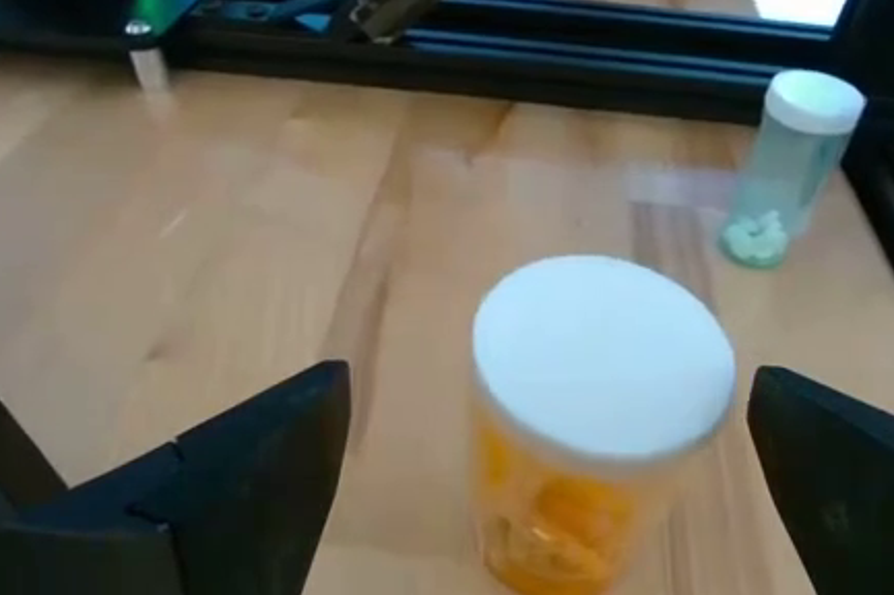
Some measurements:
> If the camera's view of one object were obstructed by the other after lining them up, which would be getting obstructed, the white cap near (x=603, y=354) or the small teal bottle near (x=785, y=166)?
The small teal bottle
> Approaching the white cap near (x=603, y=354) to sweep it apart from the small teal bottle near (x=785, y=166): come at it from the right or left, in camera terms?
Right
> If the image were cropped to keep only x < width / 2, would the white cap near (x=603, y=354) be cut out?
Yes
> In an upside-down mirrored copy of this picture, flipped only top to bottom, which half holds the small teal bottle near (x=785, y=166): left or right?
Right
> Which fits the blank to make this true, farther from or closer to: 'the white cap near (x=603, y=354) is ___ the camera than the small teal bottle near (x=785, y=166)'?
Closer to
